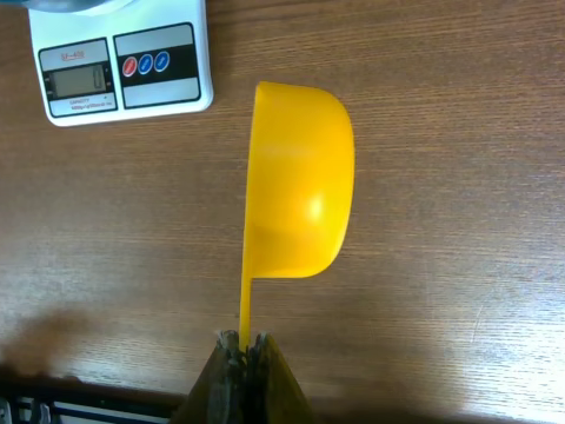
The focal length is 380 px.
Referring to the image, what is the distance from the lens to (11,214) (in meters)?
0.35

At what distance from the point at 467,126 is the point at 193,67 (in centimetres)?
19.8

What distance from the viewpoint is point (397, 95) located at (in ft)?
0.90

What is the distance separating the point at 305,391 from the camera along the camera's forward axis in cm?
31.7

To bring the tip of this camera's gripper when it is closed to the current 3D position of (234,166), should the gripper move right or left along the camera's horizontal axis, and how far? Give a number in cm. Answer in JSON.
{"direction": "left", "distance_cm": 3.1}

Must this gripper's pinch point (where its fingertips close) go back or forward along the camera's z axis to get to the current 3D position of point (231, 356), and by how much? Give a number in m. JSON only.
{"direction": "back", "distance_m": 0.018}

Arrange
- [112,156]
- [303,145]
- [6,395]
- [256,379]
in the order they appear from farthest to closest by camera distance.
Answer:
[6,395]
[112,156]
[303,145]
[256,379]

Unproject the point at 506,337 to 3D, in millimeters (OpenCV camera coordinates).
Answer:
(157, 88, 281)

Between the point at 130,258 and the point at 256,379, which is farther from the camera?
the point at 130,258

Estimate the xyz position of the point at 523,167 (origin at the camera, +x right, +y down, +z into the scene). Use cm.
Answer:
(15.9, -2.9, 26.5)

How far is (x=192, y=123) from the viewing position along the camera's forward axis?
0.31 meters

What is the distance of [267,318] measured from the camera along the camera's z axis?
31.5 cm

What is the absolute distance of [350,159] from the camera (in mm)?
101

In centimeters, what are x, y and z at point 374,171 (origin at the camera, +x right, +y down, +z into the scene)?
(6.6, -3.0, 28.4)

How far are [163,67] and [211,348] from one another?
235 millimetres

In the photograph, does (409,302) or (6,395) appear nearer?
(409,302)

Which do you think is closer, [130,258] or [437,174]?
[437,174]

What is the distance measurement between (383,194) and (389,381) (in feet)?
0.47

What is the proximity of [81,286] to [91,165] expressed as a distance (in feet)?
0.38

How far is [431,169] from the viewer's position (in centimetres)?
27.6

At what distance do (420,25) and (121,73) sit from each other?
8.79 inches

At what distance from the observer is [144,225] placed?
327 mm

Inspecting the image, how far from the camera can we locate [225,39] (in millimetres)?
292

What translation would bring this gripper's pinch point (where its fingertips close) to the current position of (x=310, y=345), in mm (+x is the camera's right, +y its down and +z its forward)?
(30, 73, 217)

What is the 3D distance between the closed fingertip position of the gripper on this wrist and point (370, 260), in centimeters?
21.1

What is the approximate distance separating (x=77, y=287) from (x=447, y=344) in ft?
1.06

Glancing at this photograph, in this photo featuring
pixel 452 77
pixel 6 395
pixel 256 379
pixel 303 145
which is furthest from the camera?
pixel 6 395
